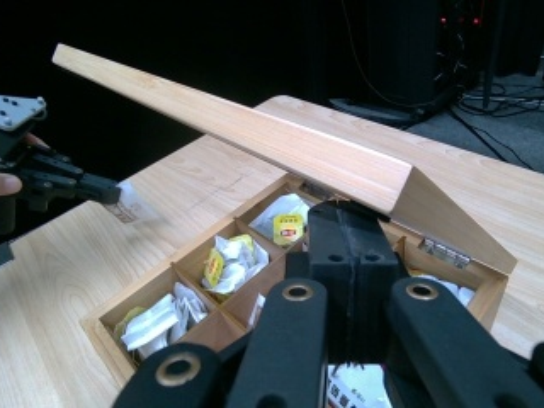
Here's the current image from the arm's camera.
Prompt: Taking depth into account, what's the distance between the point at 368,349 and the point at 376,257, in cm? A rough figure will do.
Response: approx. 2 centimetres

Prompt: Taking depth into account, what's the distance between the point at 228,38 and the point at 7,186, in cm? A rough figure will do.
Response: approx. 102 centimetres

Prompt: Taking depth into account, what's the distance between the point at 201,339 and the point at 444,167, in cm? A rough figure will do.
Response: approx. 36 centimetres

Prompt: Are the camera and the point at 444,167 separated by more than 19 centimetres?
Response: yep

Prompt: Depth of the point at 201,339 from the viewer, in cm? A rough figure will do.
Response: approx. 27 centimetres

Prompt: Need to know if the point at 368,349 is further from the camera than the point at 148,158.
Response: nope

